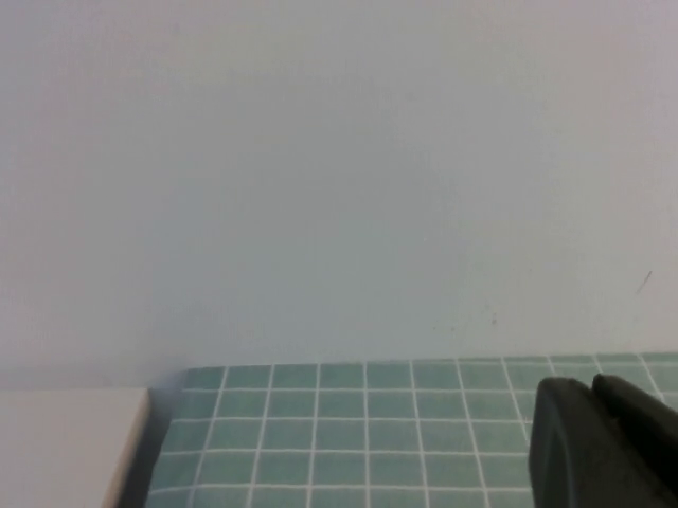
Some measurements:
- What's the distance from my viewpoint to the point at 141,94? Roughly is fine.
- It's 52 cm away.
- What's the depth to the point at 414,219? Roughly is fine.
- 60 cm, roughly.
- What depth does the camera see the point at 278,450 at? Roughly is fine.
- 60 cm from the camera.
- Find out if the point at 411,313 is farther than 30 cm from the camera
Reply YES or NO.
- YES
